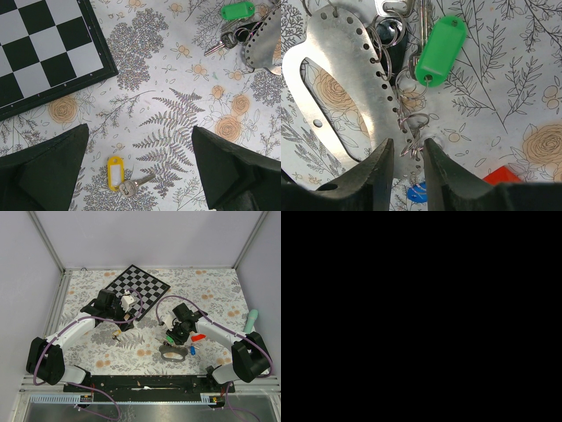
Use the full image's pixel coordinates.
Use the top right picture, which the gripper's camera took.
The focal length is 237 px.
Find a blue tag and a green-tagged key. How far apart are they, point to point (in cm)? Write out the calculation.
Blue tag: at (416, 193), depth ≈ 22.9 cm
Green-tagged key: at (440, 51), depth ≈ 15.3 cm
Difference across the image ≈ 11.8 cm
Depth difference = 22.9 − 15.3 = 7.6 cm
Total distance = √(difference across the image² + depth difference²) = √(11.8² + 7.6²) = 14.0 cm
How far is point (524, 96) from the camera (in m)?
0.170
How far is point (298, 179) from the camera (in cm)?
23.7
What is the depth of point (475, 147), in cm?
19.7
